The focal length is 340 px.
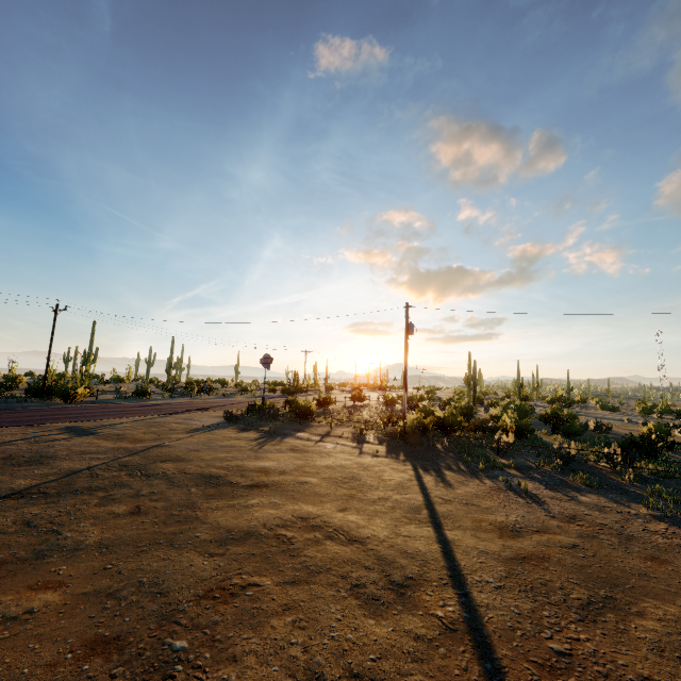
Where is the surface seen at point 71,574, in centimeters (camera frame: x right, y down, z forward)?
(-445, 387, 564)

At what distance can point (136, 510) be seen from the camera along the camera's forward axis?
26.8 ft

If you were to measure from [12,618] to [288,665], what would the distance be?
3.85 meters

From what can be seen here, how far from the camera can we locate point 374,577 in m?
5.94

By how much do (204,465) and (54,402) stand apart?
24.0 m

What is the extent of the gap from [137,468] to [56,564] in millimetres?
5593

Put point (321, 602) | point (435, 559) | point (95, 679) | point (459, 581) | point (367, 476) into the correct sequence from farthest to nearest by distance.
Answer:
point (367, 476), point (435, 559), point (459, 581), point (321, 602), point (95, 679)

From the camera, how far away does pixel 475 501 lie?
1015 cm

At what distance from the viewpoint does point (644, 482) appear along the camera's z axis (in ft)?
44.8

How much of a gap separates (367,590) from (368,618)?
0.64 m

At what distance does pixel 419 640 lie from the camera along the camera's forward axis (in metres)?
4.58

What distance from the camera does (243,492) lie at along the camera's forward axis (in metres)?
9.75

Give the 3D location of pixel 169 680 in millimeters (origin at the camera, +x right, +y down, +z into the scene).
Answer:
(-1906, 3795, 3801)

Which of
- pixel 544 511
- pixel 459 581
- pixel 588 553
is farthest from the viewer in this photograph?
pixel 544 511

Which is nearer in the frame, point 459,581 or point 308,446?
point 459,581

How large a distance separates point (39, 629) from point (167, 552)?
6.75 feet

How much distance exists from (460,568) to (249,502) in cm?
529

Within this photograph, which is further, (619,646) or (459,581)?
(459,581)

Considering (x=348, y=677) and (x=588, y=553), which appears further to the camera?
(x=588, y=553)

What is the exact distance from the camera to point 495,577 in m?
6.16

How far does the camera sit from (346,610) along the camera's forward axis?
5.07m

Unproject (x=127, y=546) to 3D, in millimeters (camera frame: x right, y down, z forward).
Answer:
(-4119, 3975, 6574)

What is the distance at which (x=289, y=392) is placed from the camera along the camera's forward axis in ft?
175
